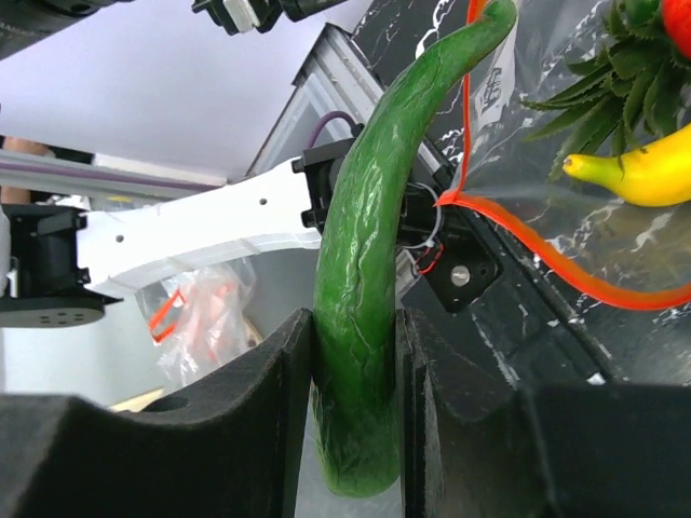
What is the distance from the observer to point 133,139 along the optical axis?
61.7 centimetres

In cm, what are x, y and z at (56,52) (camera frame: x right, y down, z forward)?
(-29.4, -21.1, 50.0)

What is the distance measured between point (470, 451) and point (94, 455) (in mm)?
35

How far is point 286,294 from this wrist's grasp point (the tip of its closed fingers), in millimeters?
508

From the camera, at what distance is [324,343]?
5.04 inches

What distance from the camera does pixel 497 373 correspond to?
1.304 feet

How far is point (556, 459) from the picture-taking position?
1.18 inches

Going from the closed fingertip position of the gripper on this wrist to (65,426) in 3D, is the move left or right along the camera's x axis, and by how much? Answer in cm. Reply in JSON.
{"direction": "left", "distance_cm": 2.3}

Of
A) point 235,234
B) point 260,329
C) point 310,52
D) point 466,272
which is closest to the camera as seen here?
point 235,234

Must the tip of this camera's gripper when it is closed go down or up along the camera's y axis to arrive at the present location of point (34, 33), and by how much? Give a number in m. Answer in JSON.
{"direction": "up", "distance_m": 0.096}

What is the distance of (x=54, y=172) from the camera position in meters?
0.57

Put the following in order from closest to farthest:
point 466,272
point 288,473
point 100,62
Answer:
1. point 288,473
2. point 466,272
3. point 100,62

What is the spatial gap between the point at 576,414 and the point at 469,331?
40.7cm

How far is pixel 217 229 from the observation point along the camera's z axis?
0.38m

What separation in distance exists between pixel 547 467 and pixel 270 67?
650 millimetres

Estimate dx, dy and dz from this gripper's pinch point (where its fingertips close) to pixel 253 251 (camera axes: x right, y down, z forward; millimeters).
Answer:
(-80, -24, 251)

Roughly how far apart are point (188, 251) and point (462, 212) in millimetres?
245

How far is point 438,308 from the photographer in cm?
45.0

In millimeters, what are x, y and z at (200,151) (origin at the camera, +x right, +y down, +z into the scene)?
(-202, -150, 674)

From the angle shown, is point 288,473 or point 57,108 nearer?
point 288,473

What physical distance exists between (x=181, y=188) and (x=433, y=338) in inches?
24.46

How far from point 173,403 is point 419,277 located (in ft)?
1.34

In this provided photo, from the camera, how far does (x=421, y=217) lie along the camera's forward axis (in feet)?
1.37

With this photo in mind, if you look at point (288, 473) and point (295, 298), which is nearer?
point (288, 473)

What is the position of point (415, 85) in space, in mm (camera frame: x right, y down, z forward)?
(20, -49, 133)

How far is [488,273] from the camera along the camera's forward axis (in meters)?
0.41

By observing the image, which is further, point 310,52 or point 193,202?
point 310,52
